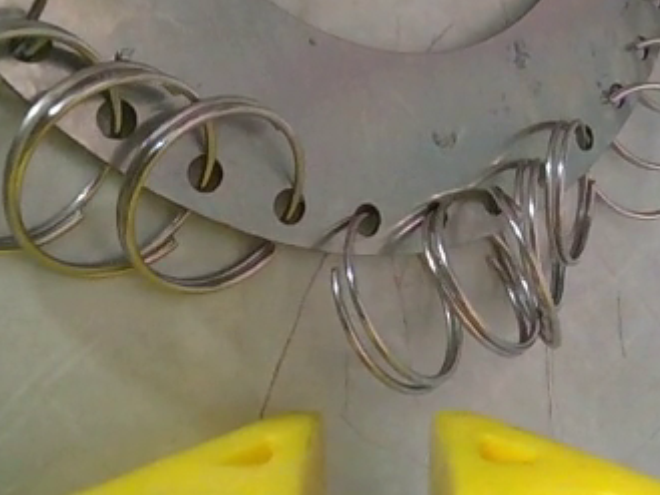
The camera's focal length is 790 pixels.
Please tell me the depth of the point at (19, 75) as seen from the camera.
The point at (19, 75) sits about 0.079 m away.

Guess how far the point at (129, 303) is from the lens.
I'd say 0.088 m.

How far is the point at (301, 233) to the point at (414, 213)?
Around 0.019 m, point to point.

What's the camera depth reading for the point at (414, 213)?
It's about 0.109 m away.

Estimate the true distance between the point at (129, 303) and the point at (468, 27).
About 0.063 m.

What depth does the camera see the point at (468, 27) at?
It's about 0.115 m away.

I need the actual distance from the point at (235, 235) to the point at (462, 165), not the on-screen one.
My estimate is 0.037 m.

